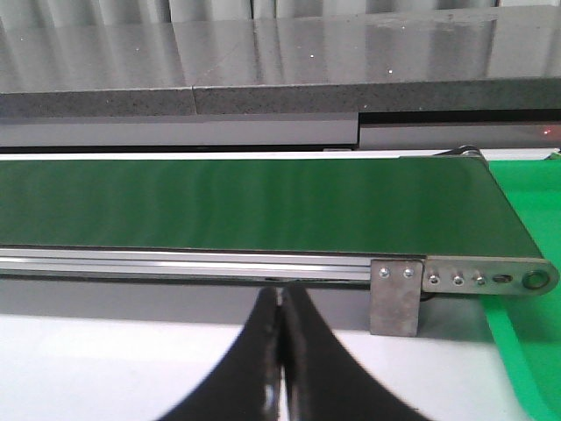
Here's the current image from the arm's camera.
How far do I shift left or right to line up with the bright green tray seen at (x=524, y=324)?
177 millimetres right or so.
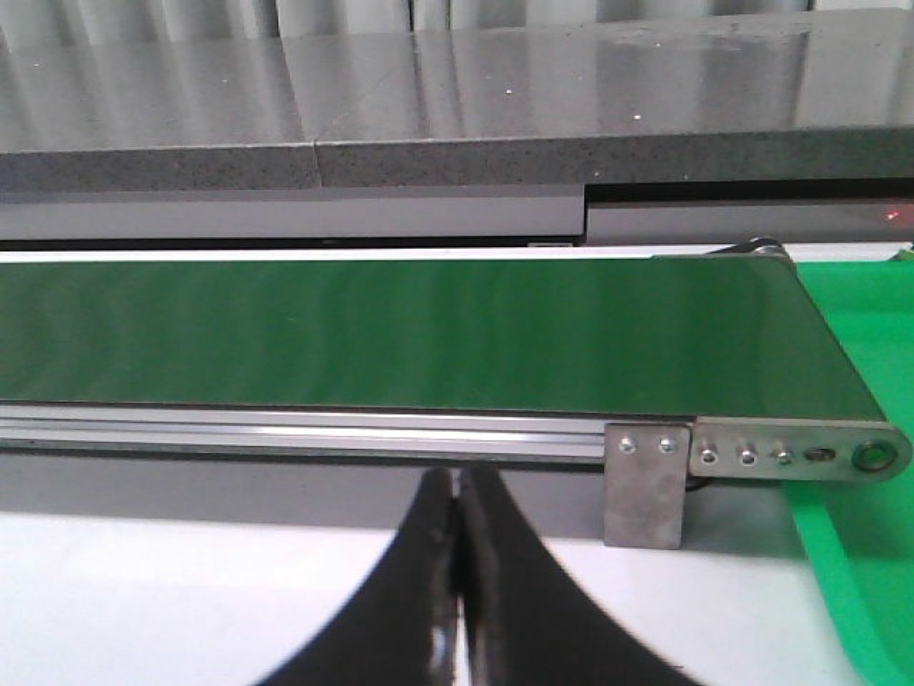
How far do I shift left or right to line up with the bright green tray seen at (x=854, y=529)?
177 millimetres right or so.
